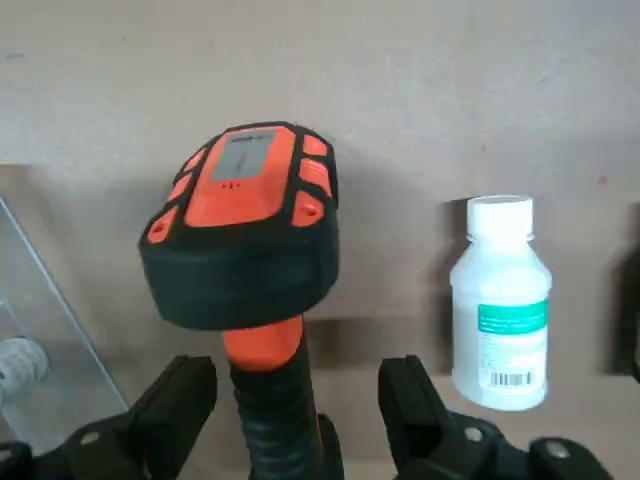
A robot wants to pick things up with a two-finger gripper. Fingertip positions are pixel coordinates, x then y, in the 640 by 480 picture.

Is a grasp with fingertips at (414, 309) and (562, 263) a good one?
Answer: Yes

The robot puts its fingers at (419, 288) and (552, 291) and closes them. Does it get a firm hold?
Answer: Yes

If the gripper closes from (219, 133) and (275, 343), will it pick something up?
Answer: Yes

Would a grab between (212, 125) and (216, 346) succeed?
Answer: Yes

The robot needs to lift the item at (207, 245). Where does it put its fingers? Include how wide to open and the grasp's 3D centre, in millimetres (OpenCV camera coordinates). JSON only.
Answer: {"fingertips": [[242, 103], [263, 340]], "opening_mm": 87, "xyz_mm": [-25, -5, 140]}

